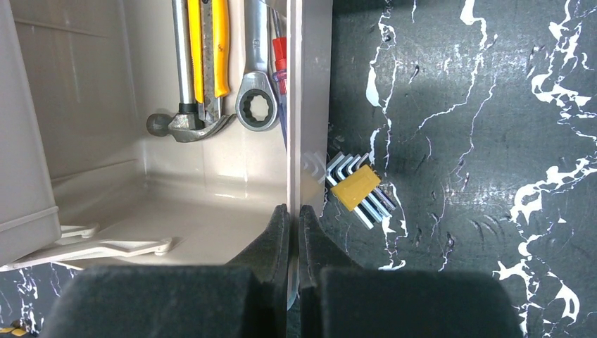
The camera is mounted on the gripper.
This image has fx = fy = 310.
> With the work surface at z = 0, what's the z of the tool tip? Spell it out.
Ninety-seven millimetres
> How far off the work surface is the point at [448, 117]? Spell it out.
Zero millimetres
